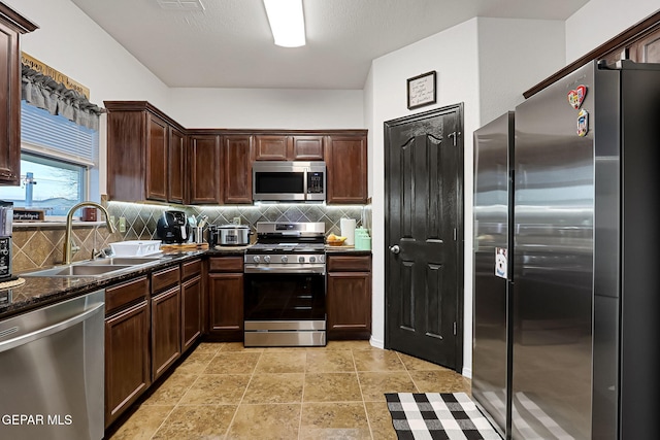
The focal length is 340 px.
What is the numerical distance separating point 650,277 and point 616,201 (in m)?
0.29

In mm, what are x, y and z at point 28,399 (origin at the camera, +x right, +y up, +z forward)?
(-1202, -715, 1363)

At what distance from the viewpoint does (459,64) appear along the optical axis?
2752 millimetres

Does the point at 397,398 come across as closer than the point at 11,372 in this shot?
No

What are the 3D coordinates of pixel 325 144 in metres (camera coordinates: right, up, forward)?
(-0.05, 0.86, 3.92)

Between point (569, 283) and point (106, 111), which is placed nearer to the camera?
point (569, 283)

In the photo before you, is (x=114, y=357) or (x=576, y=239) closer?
(x=576, y=239)

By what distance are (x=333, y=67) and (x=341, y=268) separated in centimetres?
207

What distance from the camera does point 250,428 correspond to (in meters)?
2.03

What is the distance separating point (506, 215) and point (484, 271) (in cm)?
42

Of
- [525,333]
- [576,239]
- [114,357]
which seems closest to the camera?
[576,239]

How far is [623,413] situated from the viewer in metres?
1.21

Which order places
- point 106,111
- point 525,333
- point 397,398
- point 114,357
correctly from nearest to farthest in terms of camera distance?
point 525,333
point 114,357
point 397,398
point 106,111

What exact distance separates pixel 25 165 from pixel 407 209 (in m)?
2.82

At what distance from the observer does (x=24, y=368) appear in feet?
4.42

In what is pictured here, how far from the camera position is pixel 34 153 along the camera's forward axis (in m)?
2.24

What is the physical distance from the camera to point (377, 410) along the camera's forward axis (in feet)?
7.21

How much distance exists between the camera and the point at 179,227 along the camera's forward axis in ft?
11.6

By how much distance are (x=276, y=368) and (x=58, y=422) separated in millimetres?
1578

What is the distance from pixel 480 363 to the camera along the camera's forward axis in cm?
213

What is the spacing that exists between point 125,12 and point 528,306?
331 centimetres

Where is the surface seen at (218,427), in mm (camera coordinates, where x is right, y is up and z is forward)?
(-666, -1234, 2037)

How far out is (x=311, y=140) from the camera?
393 cm
